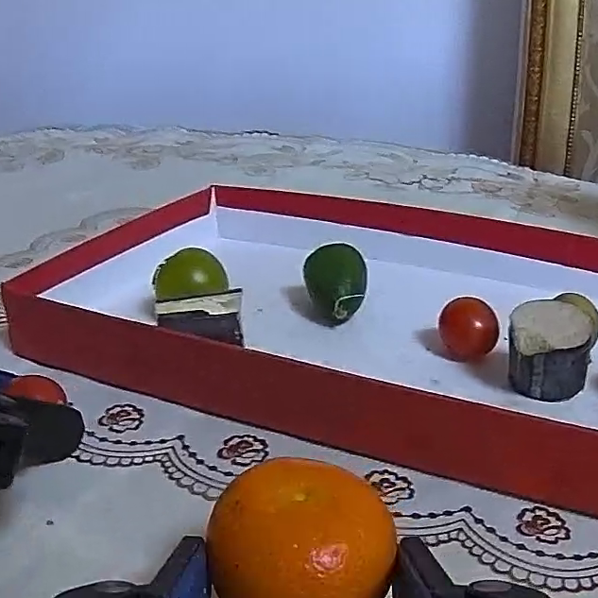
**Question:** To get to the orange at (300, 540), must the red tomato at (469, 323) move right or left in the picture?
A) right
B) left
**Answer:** B)

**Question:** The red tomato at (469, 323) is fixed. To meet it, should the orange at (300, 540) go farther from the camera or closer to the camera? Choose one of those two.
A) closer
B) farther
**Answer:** B)

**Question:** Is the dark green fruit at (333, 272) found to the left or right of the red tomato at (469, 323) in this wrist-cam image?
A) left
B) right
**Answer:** A)

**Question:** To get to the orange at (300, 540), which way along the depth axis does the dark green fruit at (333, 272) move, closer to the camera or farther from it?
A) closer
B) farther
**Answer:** A)

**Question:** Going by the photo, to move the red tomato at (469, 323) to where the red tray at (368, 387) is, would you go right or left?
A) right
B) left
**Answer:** B)

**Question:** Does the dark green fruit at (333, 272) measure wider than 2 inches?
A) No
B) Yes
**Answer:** A)

